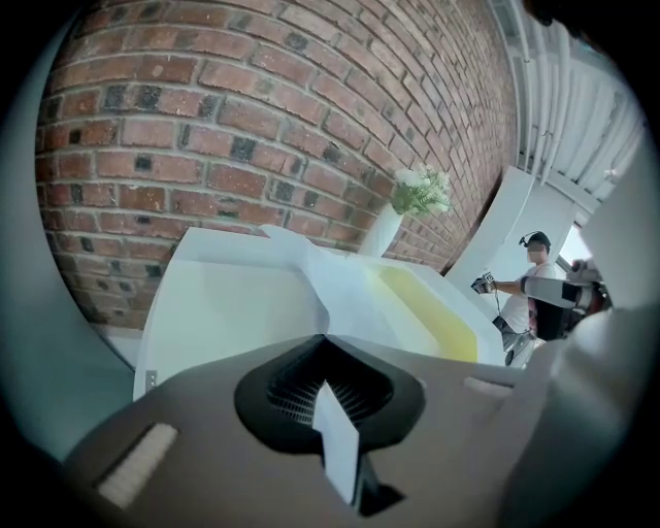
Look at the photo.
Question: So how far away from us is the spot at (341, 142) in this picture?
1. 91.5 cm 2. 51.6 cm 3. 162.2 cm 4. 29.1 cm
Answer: 4.

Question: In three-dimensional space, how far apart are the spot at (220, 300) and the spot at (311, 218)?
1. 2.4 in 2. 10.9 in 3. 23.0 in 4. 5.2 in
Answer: 2.

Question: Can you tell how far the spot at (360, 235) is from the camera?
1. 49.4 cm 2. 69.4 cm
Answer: 1.

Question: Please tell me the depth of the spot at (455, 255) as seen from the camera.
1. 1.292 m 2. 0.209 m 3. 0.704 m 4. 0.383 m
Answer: 1.

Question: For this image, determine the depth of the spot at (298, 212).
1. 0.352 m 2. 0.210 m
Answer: 1.

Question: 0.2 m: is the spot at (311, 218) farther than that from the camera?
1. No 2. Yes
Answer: 2.

